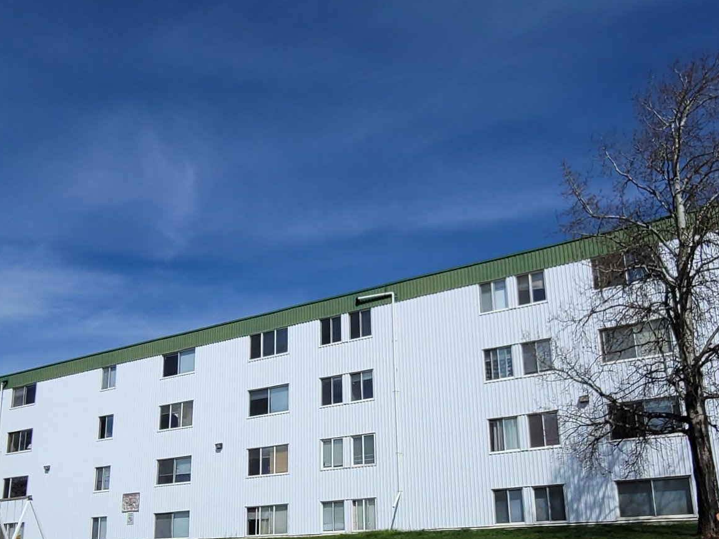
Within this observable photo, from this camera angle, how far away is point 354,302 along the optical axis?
3684 cm

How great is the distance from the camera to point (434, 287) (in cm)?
3483

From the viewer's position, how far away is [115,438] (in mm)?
42437

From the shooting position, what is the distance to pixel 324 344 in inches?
1465

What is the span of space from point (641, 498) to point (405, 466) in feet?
30.7

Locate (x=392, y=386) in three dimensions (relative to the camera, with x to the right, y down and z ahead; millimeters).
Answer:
(1384, 5068, 34410)

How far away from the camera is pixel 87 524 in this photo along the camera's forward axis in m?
41.6

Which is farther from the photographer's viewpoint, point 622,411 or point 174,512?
point 174,512

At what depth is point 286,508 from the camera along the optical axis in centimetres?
3557

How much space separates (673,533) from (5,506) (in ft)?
126

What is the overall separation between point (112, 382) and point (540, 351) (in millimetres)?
24682

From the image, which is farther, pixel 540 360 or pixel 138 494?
pixel 138 494

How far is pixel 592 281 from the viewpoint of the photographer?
30.6 meters

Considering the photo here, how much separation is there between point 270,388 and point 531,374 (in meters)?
13.0

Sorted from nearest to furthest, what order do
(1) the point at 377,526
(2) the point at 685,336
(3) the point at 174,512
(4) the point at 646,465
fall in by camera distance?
(2) the point at 685,336 → (4) the point at 646,465 → (1) the point at 377,526 → (3) the point at 174,512

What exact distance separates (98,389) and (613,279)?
30.7 m

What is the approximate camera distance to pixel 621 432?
91.8ft

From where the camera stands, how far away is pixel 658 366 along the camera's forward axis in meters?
26.4

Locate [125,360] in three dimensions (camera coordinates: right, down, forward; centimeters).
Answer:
(-1303, 509, 4385)

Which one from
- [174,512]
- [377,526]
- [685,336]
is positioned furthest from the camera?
[174,512]

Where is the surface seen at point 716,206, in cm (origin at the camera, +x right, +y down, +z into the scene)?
(989, -171, 2311)

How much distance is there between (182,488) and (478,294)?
1774cm
